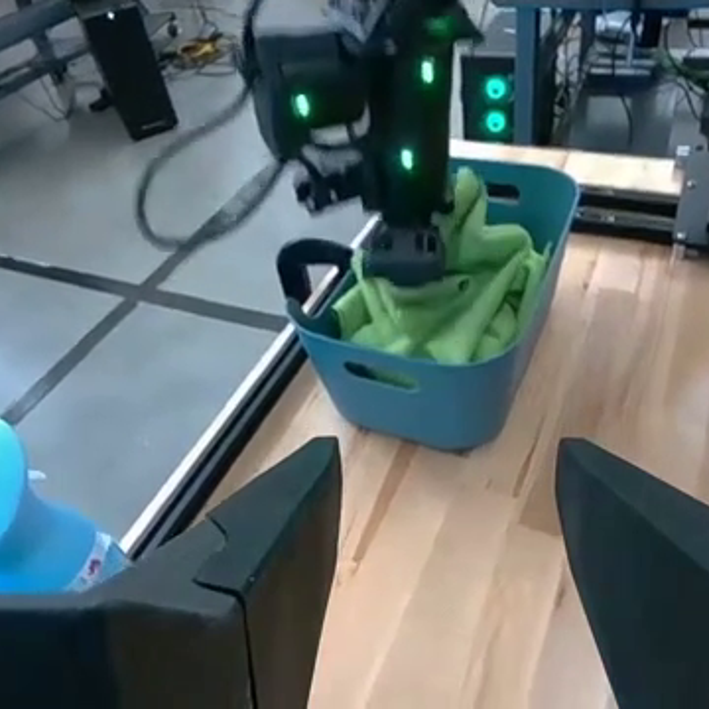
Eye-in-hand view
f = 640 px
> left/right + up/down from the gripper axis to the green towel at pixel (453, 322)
Right by 33 mm; down by 90 mm.
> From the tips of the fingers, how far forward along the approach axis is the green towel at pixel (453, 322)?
391 mm.
